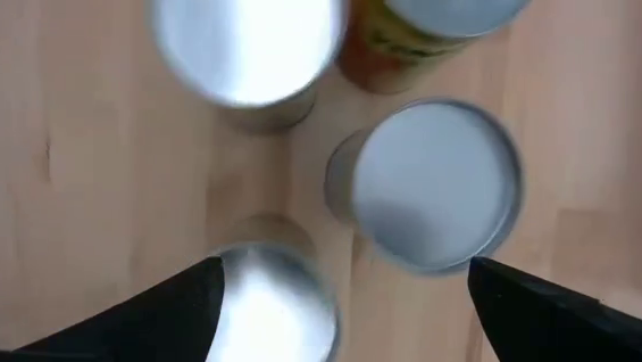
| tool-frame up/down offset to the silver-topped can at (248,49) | Up by 2.5 inches |
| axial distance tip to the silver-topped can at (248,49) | 1.7 inches |
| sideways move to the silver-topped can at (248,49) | Left by 1.4 inches |
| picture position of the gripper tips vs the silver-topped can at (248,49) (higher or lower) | Lower |
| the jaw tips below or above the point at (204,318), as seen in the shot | Above |
